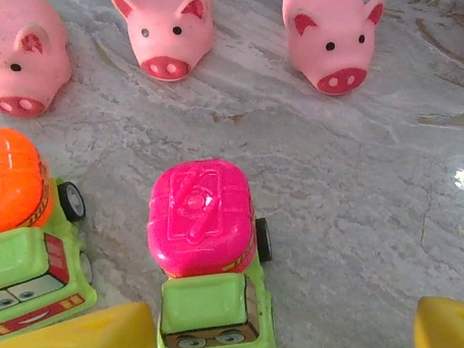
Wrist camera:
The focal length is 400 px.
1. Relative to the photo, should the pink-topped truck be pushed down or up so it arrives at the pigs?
Up
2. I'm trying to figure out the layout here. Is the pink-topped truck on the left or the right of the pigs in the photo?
Left
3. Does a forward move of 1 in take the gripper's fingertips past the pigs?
No
